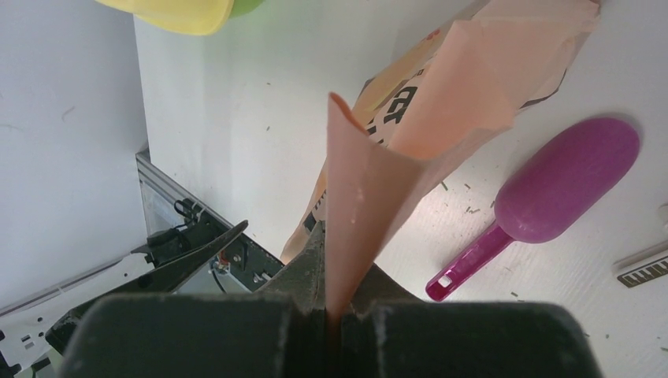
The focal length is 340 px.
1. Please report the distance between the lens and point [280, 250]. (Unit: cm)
about 56.6 centimetres
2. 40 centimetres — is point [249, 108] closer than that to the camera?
nope
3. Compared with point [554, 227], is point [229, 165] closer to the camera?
nope
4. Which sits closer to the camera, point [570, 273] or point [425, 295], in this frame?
point [570, 273]
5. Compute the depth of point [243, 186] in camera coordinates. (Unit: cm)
about 57.3 centimetres
